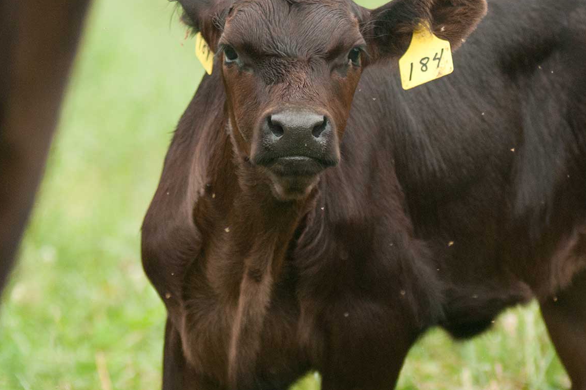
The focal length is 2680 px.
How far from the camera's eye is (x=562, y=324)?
9502 millimetres

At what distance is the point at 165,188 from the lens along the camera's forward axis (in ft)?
27.4

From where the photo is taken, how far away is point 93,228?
1500cm

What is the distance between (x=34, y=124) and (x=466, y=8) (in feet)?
16.7

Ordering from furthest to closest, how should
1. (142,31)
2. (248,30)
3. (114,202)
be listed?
(142,31) > (114,202) > (248,30)

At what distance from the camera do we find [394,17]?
8.38 metres

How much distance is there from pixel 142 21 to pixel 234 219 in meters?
22.8

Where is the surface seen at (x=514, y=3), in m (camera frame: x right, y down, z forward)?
(0.77, -0.66, 9.29)

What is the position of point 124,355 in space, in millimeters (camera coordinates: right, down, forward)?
(-697, 665, 11076)

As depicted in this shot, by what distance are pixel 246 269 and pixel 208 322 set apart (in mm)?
192

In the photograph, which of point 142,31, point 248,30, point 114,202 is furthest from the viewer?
point 142,31

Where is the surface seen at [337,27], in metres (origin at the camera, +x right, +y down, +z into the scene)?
(0.13, -0.50, 7.97)

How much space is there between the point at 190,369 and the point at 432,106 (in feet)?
4.89

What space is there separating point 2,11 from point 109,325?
8944mm

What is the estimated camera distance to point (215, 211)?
8.05 metres

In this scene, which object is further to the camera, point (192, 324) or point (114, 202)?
point (114, 202)

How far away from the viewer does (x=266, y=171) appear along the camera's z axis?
24.3ft

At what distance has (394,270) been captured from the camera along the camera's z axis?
815 centimetres

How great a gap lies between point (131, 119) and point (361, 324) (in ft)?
41.9

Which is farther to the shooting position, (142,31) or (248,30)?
(142,31)

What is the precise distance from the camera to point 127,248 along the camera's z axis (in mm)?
14239

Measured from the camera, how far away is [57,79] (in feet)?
10.8

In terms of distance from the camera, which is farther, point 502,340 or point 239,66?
point 502,340
